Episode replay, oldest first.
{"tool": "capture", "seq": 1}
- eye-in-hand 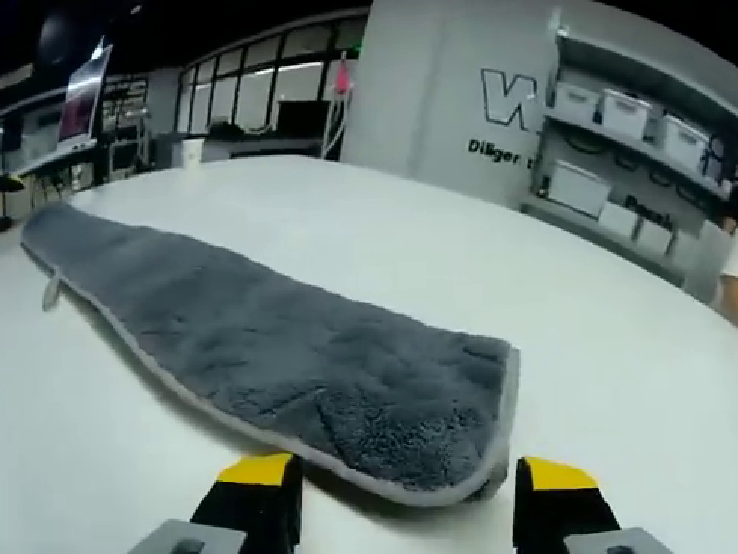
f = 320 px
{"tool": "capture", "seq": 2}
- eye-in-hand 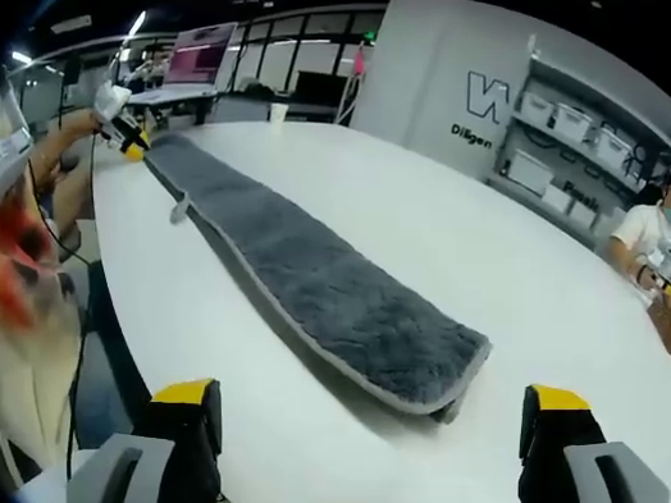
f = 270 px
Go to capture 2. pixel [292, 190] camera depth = 0.4 meters
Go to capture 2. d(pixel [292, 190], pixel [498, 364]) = 0.4 meters
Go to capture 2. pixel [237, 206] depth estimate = 0.3 meters
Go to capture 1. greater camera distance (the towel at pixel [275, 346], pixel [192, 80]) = pixel [192, 80]
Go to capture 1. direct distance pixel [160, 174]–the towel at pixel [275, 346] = 0.9 meters
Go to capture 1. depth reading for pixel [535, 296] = 0.3 meters
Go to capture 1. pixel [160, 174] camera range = 0.8 meters
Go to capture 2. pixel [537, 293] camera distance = 0.3 meters
